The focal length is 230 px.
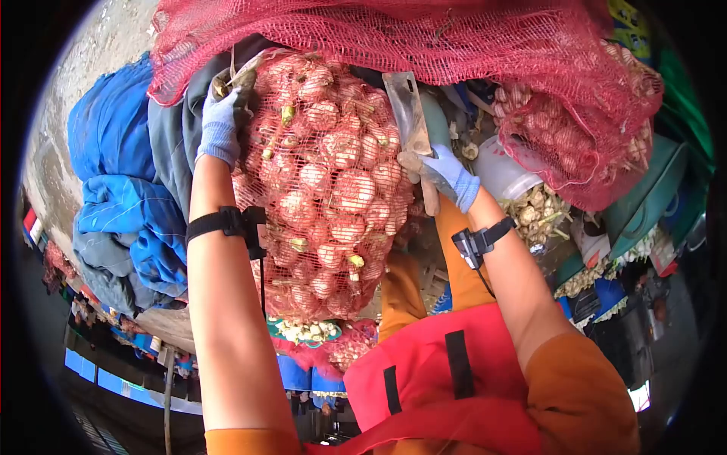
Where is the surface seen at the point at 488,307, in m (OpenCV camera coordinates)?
(0.213, 0.141, 0.365)

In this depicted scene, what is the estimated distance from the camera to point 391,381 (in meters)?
0.356

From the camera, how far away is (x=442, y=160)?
31.5 centimetres

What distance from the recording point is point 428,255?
3.435ft

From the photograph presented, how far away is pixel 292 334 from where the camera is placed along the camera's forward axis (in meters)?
1.235

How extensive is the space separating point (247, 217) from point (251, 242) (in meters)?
0.032

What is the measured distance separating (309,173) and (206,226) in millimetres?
142

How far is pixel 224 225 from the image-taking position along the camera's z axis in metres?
0.216

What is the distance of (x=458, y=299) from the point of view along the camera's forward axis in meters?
0.440

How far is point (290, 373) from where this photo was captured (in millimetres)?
2292

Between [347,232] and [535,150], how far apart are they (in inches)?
16.82

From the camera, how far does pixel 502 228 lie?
294 mm

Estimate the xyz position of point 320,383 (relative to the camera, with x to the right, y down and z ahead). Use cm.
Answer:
(-57.8, 177.4, 220.9)

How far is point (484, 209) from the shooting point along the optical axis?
1.001 ft

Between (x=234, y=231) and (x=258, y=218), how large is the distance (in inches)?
2.26

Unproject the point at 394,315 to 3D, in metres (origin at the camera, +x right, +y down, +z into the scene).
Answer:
(0.064, 0.234, 0.602)
